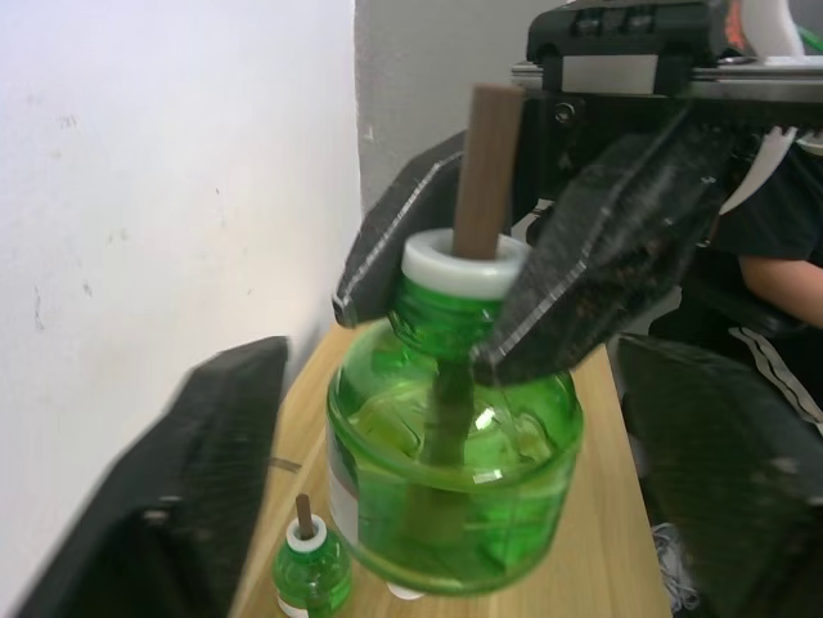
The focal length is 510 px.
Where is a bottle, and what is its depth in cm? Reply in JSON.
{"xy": [313, 563], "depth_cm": 27.4}
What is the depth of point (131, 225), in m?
0.27
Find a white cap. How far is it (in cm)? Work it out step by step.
Position in the image: (430, 264)
Edges: (402, 257), (520, 271)
Size in pixels = √((520 - 402)² + (271 - 257)²) = 119 px
True size ≈ 1.9 cm
Distance from the camera = focal length · true size / size in pixels = 510 · 1.9 / 119 = 8.1 cm
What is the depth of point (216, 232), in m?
0.35
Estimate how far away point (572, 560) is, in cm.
31.8
